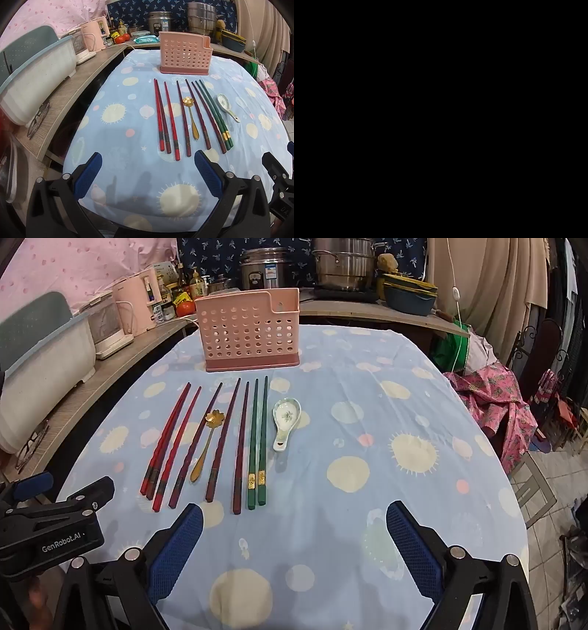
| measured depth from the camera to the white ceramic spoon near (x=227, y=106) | 248 mm |
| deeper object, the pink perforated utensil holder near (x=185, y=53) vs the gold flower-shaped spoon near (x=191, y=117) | The pink perforated utensil holder |
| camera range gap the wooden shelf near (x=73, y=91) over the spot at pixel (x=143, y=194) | 137 mm |
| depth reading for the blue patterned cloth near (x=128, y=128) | 239 mm |
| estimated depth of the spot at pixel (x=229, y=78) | 338 mm |
